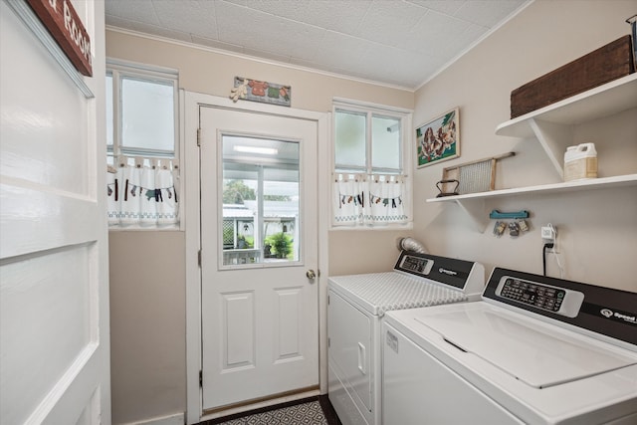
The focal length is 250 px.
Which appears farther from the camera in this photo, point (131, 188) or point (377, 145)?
point (377, 145)

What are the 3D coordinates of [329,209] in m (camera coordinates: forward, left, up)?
(2.03, -0.09, 0.02)

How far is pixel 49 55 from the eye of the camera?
0.49 metres

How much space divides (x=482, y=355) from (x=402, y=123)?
197 cm

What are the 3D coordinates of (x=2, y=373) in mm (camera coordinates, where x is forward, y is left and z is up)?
(363, 453, -231)

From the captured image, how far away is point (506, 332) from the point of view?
3.32 feet

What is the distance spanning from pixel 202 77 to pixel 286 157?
0.78 meters

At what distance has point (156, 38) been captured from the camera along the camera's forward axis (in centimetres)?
164

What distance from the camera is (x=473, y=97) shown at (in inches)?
67.6

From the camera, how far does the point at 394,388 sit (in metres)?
1.13

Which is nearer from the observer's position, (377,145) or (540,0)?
(540,0)

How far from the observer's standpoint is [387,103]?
2211mm

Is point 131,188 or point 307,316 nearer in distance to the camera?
point 131,188

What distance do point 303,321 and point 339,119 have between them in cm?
168

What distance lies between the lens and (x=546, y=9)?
4.29 ft

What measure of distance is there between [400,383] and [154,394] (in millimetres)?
1581

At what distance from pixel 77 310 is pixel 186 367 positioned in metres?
1.38

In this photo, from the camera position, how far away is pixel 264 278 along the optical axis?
1.88 metres

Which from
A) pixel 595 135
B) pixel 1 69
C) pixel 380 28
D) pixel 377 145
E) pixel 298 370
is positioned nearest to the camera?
pixel 1 69

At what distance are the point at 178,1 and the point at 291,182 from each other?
122 centimetres

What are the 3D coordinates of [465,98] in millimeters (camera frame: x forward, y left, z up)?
(1779, -1031, 804)

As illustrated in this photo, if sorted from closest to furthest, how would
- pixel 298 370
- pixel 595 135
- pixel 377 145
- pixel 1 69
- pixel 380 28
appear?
pixel 1 69
pixel 595 135
pixel 380 28
pixel 298 370
pixel 377 145

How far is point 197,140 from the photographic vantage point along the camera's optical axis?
173 cm
